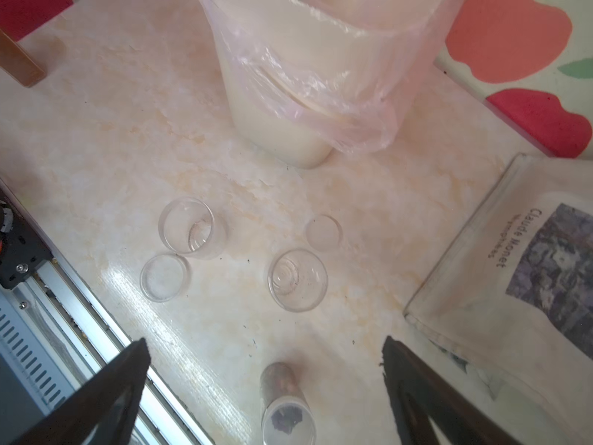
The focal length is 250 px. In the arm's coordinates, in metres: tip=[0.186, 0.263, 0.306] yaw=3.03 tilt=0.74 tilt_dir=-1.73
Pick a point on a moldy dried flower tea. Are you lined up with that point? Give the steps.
Moldy dried flower tea: at (285, 418)
Going straight down, the gripper lands at: (256, 307)
Gap right in the image: about 0.030 m
Gap up in the image: about -0.094 m
Image right, in the arm's axes = (cos(yaw), sin(yaw)) = (cos(3.03), sin(3.03)) = (-0.994, 0.111)
Image up, in the arm's axes = (-sin(yaw), cos(yaw)) = (-0.111, -0.994)
Move = gap right * image right + gap up * image up = 0.030 * (-0.994, 0.111) + (-0.094) * (-0.111, -0.994) = (-0.019, 0.097) m
Goal = tip + move = (0.186, 0.263) + (-0.019, 0.097) = (0.167, 0.360) m
Distance to move = sqrt((-0.019)^2 + 0.097^2) = 0.099 m
Lined up (within 0.02 m)? 0.099 >= 0.02, so no
